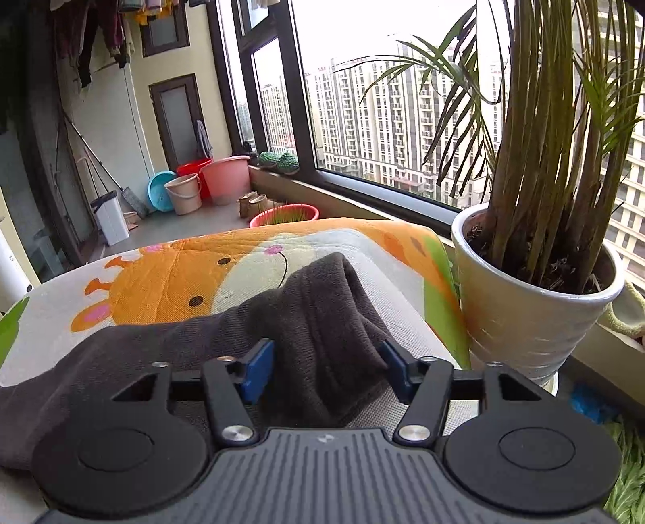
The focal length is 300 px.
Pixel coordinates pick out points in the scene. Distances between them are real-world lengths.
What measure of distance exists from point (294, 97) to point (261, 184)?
71.9 cm

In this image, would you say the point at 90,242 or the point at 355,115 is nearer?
the point at 355,115

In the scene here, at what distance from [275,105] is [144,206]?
1508mm

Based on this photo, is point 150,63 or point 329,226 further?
point 150,63

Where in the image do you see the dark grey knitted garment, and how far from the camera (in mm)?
(323,319), 150 mm

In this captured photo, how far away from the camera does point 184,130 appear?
7.583 ft

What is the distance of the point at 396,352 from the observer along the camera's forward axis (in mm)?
114

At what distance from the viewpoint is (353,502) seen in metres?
0.039

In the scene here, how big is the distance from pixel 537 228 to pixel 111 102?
9.570 ft

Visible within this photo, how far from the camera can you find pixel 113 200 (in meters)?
1.819

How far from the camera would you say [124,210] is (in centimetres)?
215.4

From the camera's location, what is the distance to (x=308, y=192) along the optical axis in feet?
5.082

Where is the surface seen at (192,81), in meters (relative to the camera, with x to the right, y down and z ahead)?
(-1.216, -1.772, 2.117)

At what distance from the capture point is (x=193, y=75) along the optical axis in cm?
209.4

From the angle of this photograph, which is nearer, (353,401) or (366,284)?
(353,401)

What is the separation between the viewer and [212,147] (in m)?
2.528

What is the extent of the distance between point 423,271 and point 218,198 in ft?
6.872

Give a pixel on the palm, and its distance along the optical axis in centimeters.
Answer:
(531, 168), 33.4 centimeters

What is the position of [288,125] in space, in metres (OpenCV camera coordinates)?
(-0.247, -0.967, 1.752)
